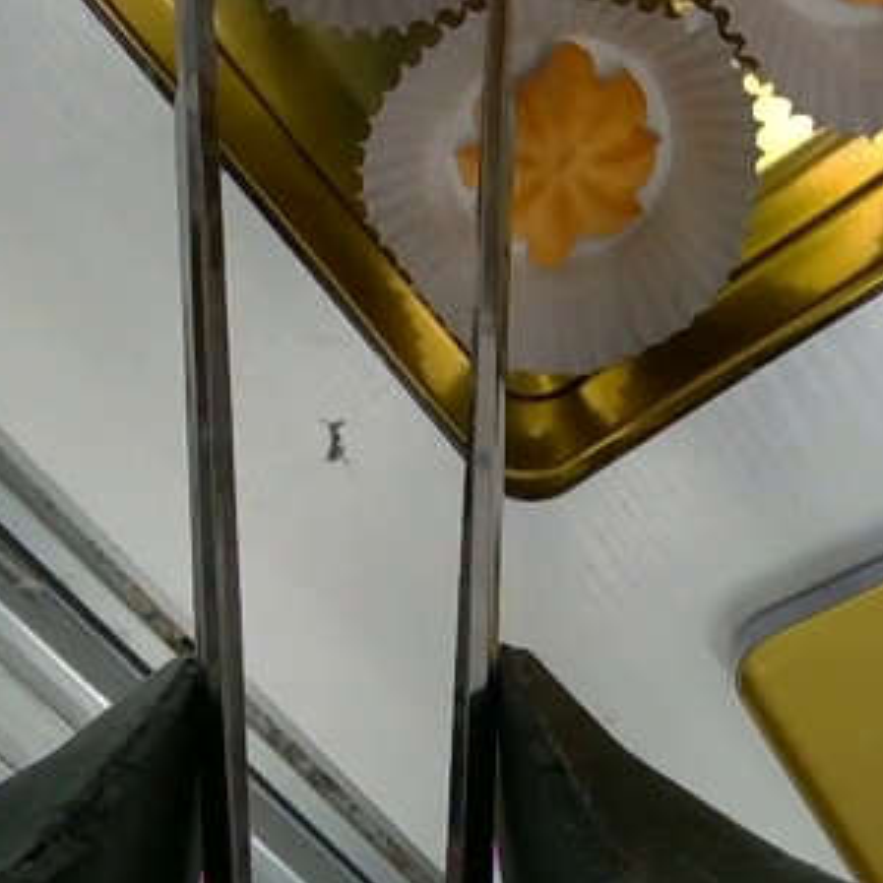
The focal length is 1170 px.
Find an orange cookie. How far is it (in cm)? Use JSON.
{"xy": [586, 140], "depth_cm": 24.3}
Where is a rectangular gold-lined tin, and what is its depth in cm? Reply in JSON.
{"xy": [849, 208], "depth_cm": 25.3}
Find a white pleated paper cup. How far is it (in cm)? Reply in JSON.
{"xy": [863, 66], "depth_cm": 22.7}
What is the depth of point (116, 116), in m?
0.267
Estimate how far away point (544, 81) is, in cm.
23.9
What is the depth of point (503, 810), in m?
0.121
